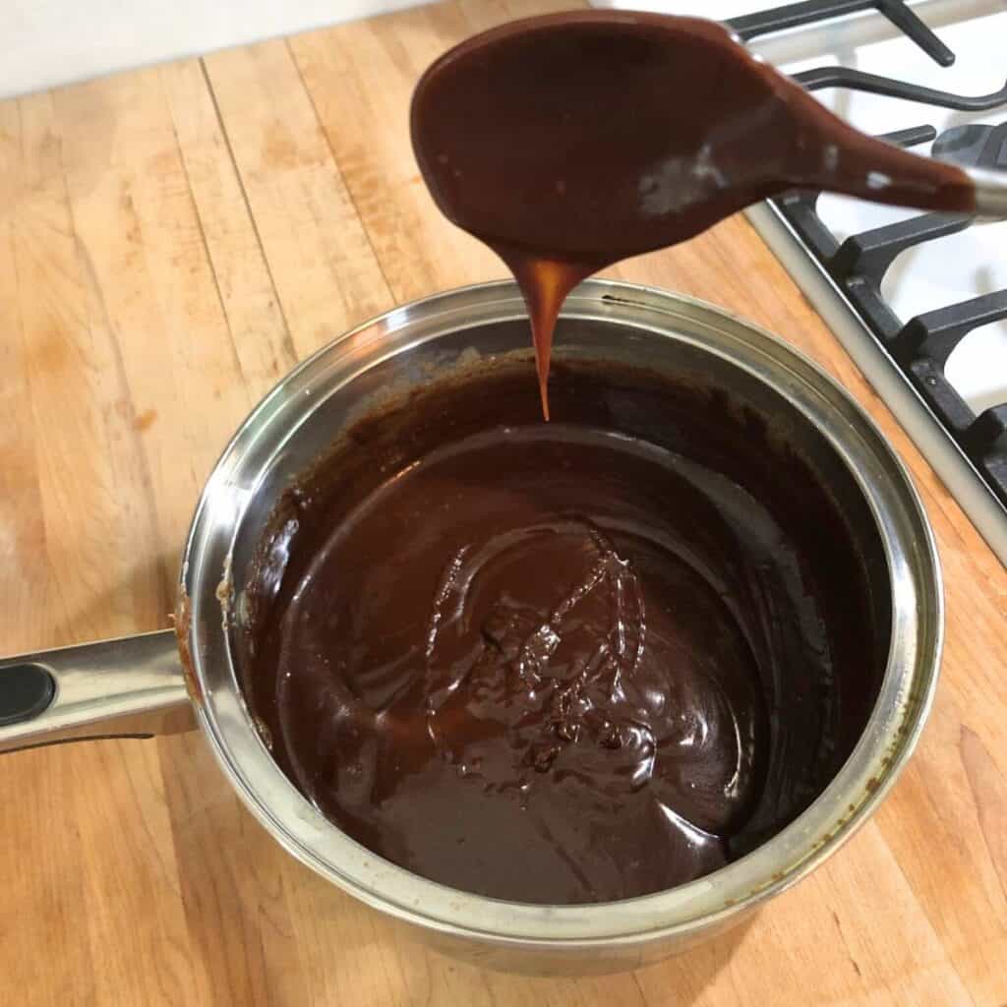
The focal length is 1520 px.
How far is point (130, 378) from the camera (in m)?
0.47
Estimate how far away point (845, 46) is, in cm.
50.9
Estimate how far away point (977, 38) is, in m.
0.52
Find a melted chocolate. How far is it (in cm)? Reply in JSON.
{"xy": [563, 635], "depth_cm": 40.7}
